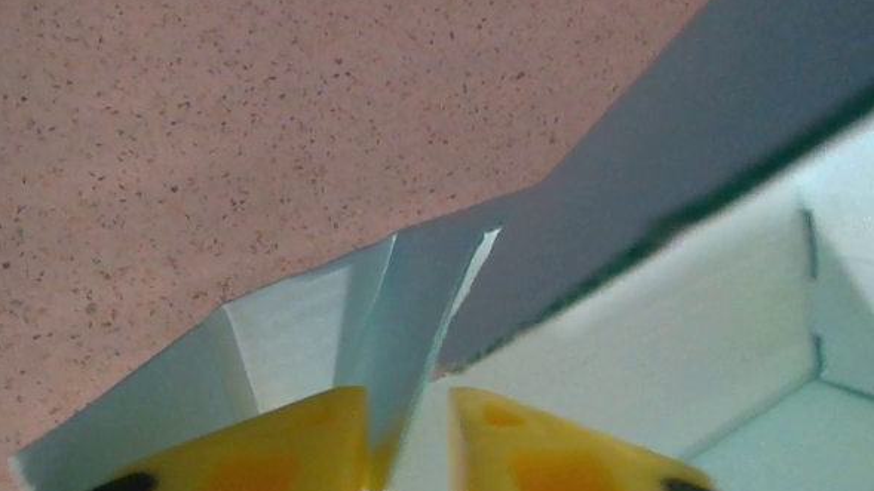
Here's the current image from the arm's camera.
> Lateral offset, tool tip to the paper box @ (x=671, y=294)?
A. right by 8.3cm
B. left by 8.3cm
A. right by 8.3cm
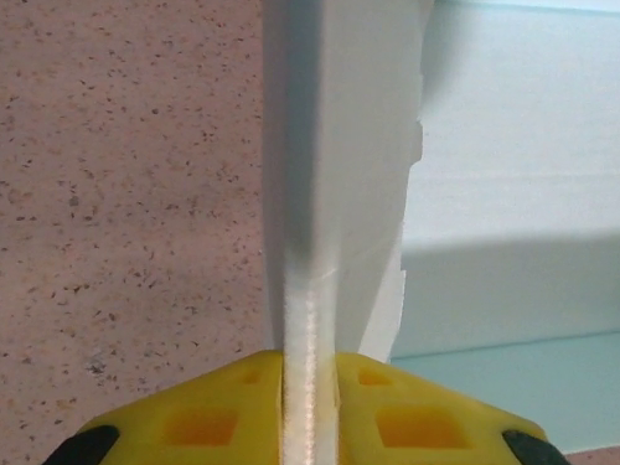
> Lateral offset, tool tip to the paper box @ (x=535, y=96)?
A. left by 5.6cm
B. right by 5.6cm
B. right by 5.6cm
